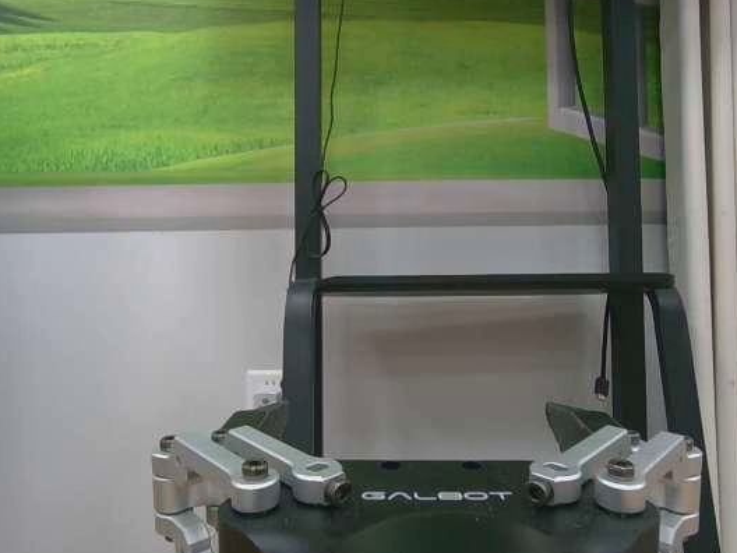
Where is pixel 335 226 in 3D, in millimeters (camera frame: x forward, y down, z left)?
(1025, -92, 61)

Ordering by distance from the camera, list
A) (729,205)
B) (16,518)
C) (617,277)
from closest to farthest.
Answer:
1. (617,277)
2. (729,205)
3. (16,518)

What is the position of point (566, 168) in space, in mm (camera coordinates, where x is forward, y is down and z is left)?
(1017, -204, -371)

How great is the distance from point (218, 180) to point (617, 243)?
721 millimetres

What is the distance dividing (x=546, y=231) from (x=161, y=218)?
718 millimetres

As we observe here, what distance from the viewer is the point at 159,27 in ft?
3.448

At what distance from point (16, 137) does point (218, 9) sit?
0.449m

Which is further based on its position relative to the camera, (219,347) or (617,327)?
(219,347)

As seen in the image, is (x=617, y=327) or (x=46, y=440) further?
(x=46, y=440)

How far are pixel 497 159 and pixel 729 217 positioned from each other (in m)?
0.399

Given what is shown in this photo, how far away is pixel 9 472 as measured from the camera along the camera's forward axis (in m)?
1.019

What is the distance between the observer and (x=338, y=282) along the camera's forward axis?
719mm

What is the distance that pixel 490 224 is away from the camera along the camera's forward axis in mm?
1016

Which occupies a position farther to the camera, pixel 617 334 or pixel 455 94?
pixel 455 94

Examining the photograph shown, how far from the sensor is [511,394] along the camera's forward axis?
3.285ft

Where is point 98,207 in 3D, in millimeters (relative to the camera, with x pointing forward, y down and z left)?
(1038, -128, 502)

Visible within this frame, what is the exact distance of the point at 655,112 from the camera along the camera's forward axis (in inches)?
40.03

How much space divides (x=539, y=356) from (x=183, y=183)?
0.737 metres

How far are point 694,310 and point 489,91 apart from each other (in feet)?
1.745

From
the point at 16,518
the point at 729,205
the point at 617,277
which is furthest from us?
the point at 16,518

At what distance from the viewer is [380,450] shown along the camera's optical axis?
3.282 ft

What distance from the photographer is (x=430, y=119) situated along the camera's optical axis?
102.8cm

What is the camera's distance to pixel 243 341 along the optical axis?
101.8 cm
